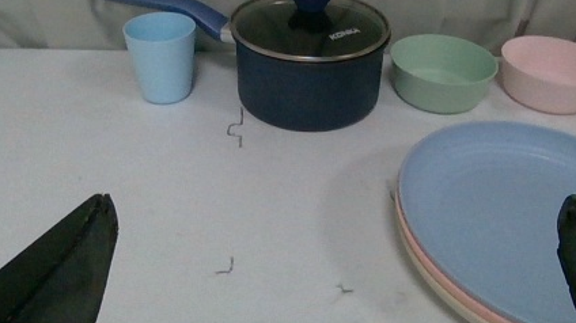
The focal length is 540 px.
What is the true length of the light blue plastic cup, not its size in pixels?

around 10.1 centimetres

How wide is the light blue plastic cup, so I know how far to open the claw?

around 6.4 centimetres

Which is nearer to us in this shot, the light blue plastic cup or the light blue plate?

the light blue plate

